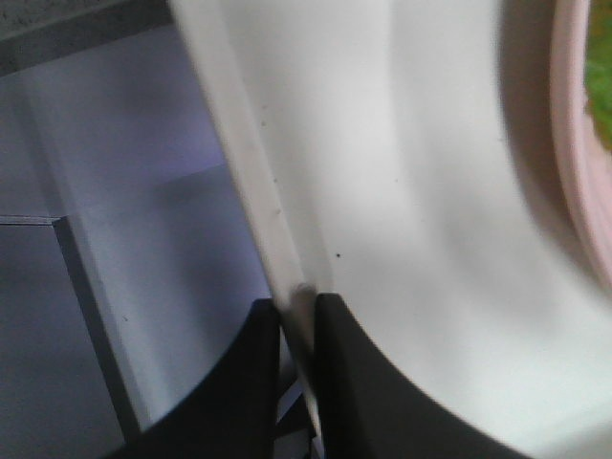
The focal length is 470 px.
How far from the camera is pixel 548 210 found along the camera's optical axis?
0.13m

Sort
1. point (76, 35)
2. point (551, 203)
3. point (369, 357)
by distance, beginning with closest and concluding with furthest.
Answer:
point (369, 357), point (551, 203), point (76, 35)

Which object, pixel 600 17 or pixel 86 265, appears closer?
pixel 600 17

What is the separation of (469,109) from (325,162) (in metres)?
0.04

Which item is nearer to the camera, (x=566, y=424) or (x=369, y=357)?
(x=369, y=357)

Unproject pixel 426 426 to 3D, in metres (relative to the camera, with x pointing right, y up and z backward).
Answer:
(0.018, -0.031, -0.066)

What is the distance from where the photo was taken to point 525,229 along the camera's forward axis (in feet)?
0.45

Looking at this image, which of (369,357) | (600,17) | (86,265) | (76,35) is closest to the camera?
(369,357)

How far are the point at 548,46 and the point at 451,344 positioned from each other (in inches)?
3.37

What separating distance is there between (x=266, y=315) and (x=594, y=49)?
97mm

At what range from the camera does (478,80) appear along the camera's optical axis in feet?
0.41

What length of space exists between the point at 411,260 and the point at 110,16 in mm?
222

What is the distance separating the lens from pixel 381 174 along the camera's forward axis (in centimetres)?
13.5

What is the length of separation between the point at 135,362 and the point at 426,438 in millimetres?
1017

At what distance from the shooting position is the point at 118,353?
3.166ft

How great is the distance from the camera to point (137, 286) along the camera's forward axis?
960 mm

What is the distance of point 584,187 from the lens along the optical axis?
0.11m

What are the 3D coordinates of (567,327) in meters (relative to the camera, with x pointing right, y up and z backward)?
(0.082, -0.037, -0.144)

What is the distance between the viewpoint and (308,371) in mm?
120

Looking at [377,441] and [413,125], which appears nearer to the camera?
[377,441]

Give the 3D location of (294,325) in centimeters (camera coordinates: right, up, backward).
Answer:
(0.0, -3.1, -12.0)

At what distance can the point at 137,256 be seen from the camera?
95.7cm

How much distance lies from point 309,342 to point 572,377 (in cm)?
8.7
